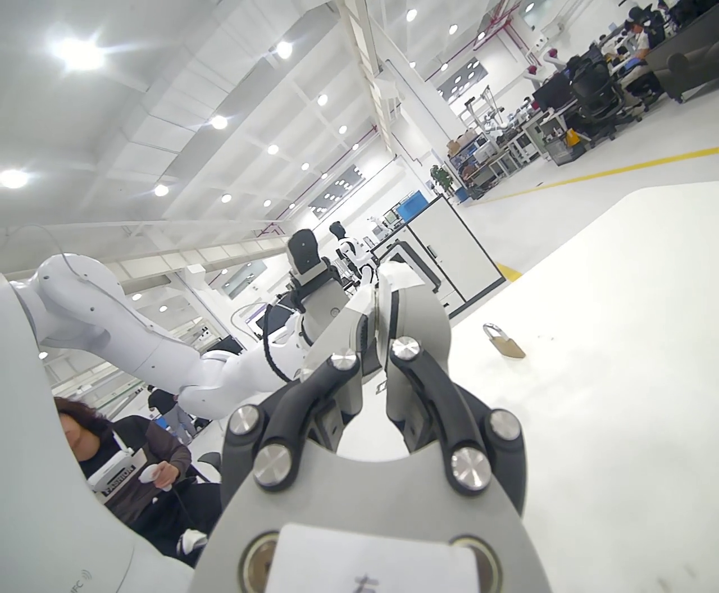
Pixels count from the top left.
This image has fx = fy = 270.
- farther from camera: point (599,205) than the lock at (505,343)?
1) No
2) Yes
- 2
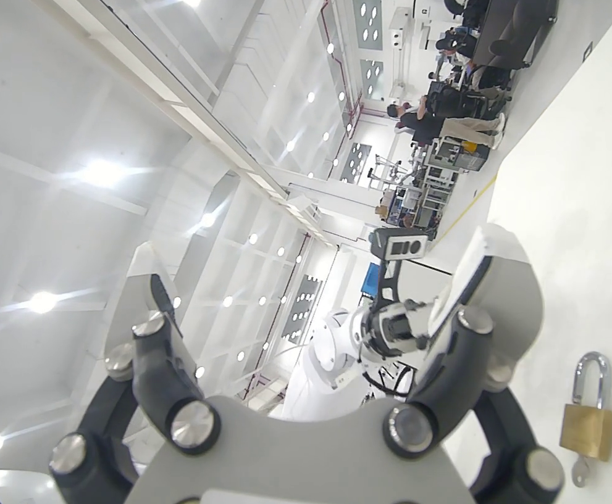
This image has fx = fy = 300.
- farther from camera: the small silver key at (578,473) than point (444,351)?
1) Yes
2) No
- 1
